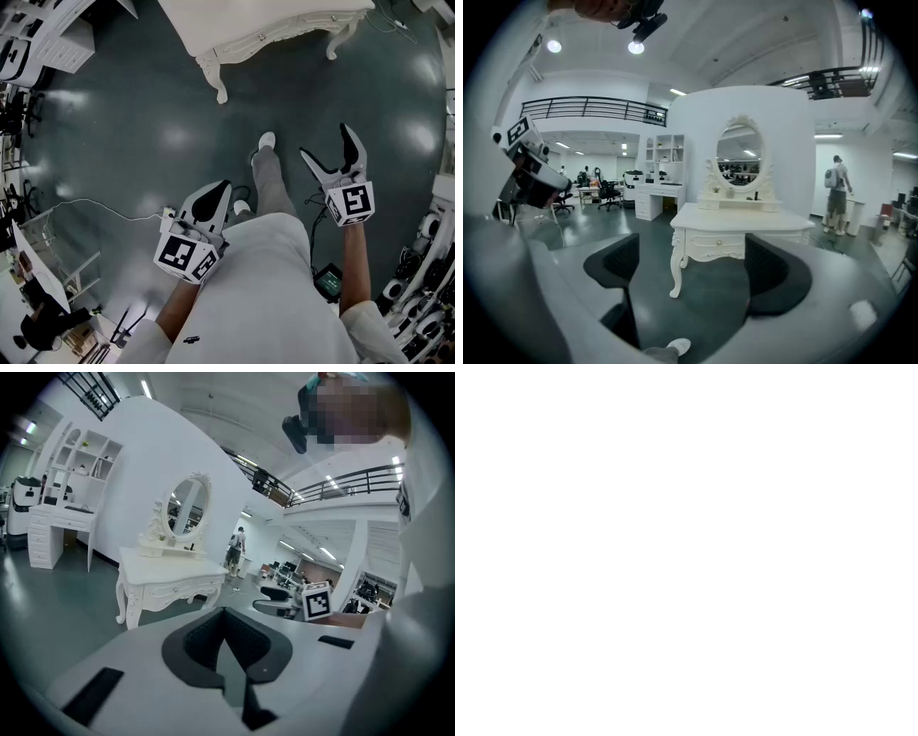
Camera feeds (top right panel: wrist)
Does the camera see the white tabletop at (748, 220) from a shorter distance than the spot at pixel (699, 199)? yes
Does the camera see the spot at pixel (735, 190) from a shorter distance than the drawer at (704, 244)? no
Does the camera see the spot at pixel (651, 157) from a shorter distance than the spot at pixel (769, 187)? no
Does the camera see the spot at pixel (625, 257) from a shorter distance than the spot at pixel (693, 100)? yes
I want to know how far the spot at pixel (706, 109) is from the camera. Close to 183.9 cm.
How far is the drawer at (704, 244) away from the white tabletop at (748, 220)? Just about 32.0 cm.
